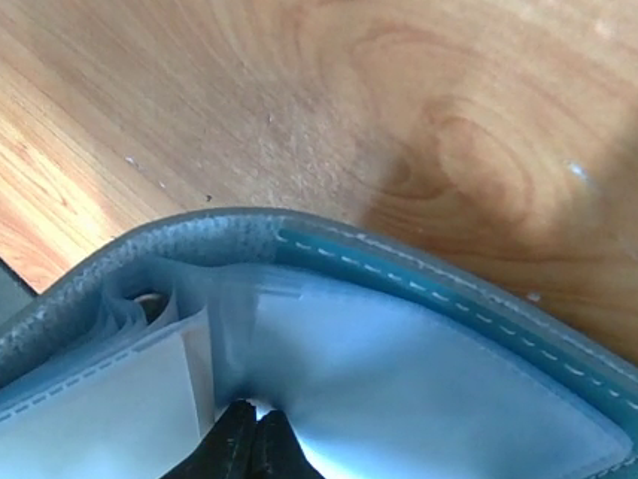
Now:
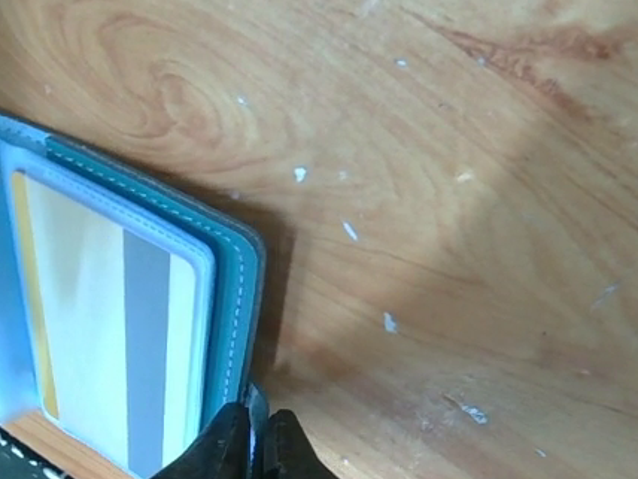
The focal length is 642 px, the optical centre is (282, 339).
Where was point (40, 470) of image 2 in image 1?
out of view
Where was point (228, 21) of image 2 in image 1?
[583, 45]
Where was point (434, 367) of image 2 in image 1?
out of view
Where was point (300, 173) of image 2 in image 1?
out of view
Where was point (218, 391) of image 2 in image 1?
out of view
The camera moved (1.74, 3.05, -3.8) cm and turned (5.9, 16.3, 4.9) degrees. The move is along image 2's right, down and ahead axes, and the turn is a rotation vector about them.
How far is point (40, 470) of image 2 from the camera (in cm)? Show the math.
Match in image 1: out of view, so can't triangulate
Depth by eye ≈ 25.4 cm
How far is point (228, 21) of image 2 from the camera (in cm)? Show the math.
Match in image 1: (583, 45)
Lens distortion: small
With the camera's turn undone = (583, 45) rotated by (-5.9, -16.3, -4.9) degrees = (355, 127)
Disparity in x = 355 - 228 = 127 px
Pixels from centre = 355 - 282 = 73 px
Depth = (focal length · move right - pixels from centre · move ahead) / disparity = (642 · 1.74 - 73 · (-3.8)) / 127 = (1117.08 - (-277.4)) / 127 = 1394.48 / 127 = 11.0 cm
